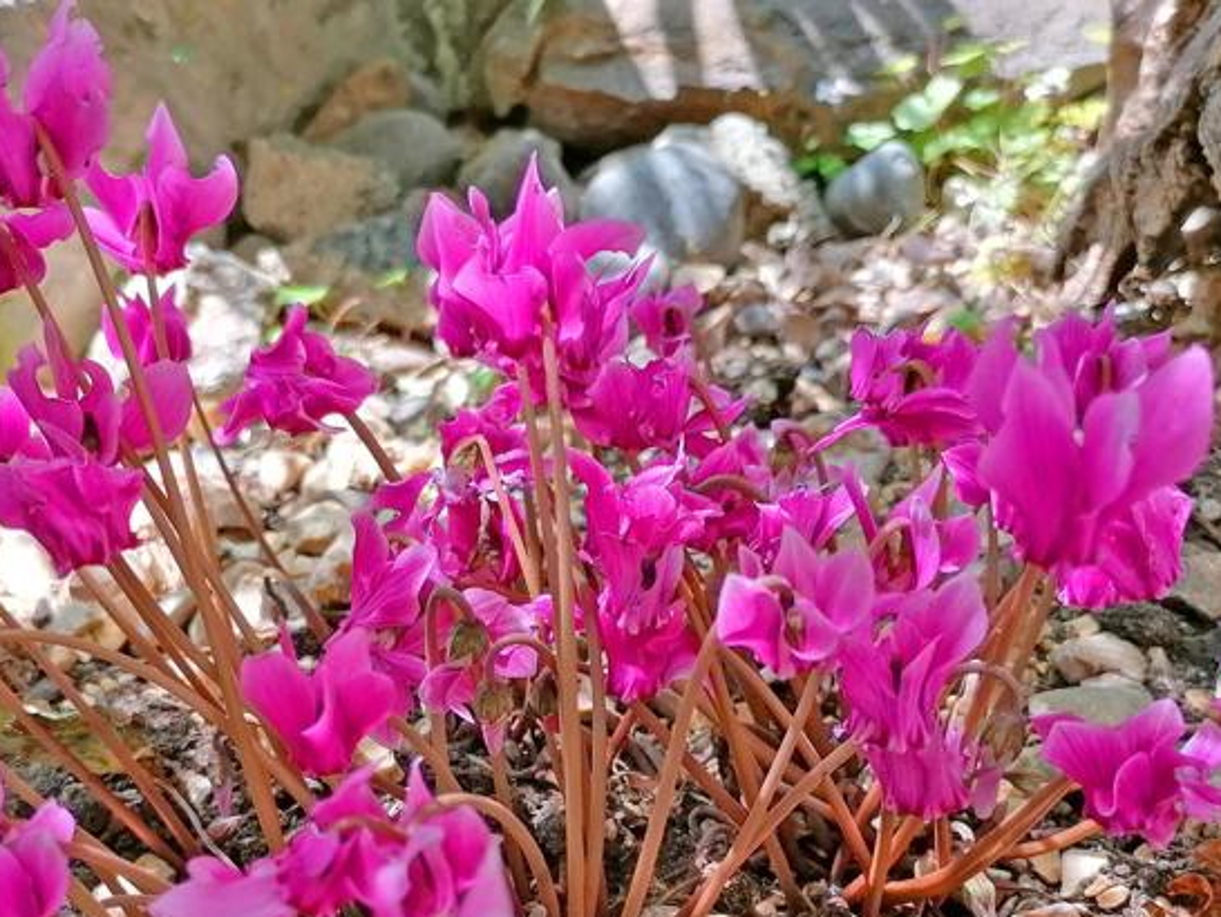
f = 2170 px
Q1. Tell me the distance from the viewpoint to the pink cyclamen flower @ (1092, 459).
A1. 281mm

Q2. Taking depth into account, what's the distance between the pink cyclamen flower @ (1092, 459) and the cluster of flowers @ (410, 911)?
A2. 107mm

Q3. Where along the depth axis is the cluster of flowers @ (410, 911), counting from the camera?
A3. 288mm

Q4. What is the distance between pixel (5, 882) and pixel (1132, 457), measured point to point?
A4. 158mm

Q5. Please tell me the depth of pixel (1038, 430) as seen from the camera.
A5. 283mm

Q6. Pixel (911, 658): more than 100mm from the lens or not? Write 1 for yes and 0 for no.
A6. 1

